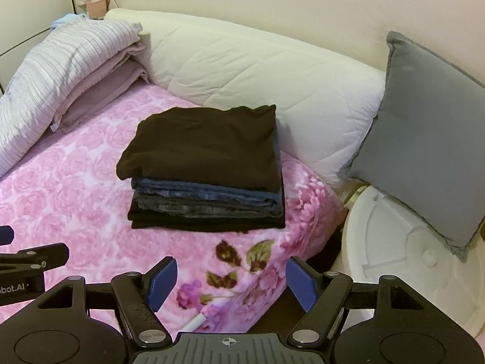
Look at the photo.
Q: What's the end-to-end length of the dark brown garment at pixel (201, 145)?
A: 12.8 in
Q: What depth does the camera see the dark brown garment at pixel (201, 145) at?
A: 20.3 in
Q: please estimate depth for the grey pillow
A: 15.4 in
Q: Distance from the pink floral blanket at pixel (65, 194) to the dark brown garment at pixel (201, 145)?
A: 18.0 in
